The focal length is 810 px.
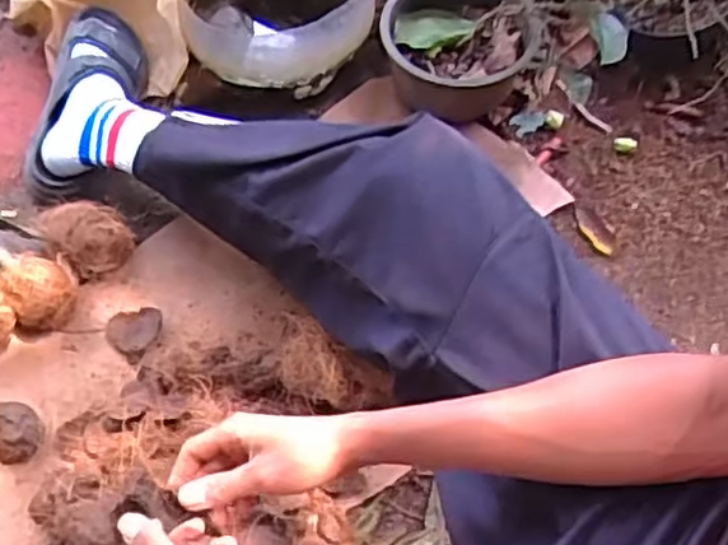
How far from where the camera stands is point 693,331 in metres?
0.900

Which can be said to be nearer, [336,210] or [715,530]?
[715,530]

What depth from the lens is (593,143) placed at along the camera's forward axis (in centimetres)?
100.6

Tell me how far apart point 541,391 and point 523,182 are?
473mm

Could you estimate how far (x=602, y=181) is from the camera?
98.1 cm

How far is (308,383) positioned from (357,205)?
0.197m

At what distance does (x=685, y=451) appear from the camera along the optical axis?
50.7cm

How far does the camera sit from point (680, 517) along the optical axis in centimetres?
51.5

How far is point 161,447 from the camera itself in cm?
76.9

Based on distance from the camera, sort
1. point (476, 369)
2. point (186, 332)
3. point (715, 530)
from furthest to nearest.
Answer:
point (186, 332)
point (476, 369)
point (715, 530)

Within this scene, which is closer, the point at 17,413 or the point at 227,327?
the point at 17,413

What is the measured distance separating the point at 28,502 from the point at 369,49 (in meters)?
0.726

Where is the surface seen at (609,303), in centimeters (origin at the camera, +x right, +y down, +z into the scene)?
(18.1, 2.3, 62.1)

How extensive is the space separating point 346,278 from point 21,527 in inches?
15.55

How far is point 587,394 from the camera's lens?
534mm

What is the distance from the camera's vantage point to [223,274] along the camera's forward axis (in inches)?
35.84

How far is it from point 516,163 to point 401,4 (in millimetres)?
241

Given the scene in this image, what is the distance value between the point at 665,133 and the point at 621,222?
134 millimetres

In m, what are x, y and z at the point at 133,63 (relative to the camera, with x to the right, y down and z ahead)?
(-0.285, -0.258, 0.965)

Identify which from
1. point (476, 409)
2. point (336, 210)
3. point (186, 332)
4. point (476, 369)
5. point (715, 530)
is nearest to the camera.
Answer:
point (715, 530)

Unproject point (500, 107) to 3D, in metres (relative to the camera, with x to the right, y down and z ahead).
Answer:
(0.167, -0.203, 1.009)

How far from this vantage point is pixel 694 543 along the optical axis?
1.647 ft

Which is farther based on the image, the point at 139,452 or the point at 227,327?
the point at 227,327
